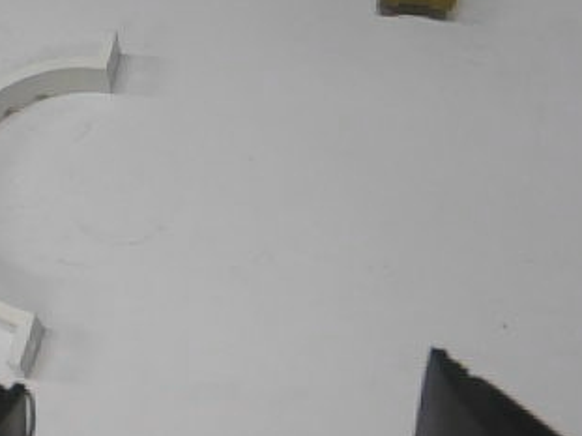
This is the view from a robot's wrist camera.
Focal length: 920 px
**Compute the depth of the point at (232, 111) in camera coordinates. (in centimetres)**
Around 40.8 cm.

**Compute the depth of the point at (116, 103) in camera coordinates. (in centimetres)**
Around 40.6 cm.

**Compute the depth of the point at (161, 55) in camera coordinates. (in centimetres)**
Around 41.7 cm.

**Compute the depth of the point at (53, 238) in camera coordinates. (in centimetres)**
Around 37.9 cm.

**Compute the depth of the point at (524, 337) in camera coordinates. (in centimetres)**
Around 37.7 cm.

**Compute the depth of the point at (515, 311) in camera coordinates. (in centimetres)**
Around 38.1 cm.

